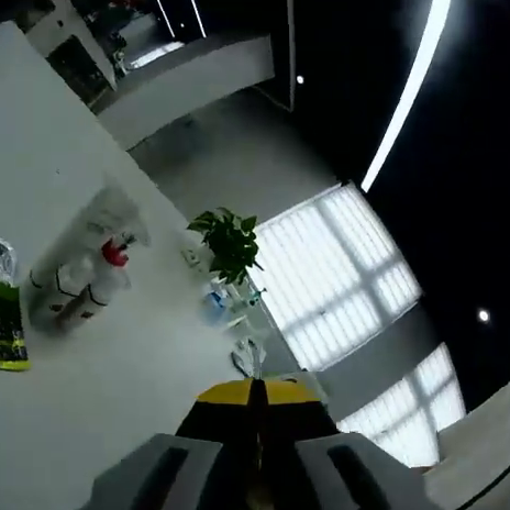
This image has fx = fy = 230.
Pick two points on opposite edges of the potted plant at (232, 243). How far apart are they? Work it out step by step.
Physical size ≈ 32.8 cm
Endpoints: (216, 212), (246, 270)
Size in pixels = √((246 - 216)² + (270 - 212)²) = 65 px
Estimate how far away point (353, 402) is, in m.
2.152
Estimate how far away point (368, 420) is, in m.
2.078
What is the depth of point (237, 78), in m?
2.069
